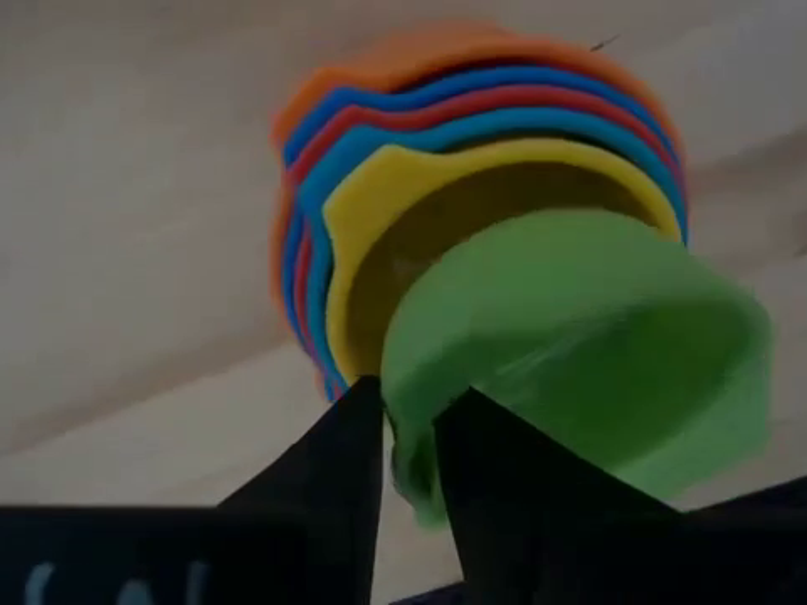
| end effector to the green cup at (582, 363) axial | 7 millimeters. |
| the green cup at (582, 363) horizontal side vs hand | Right. |
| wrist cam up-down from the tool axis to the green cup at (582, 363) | Up 5 millimeters. |
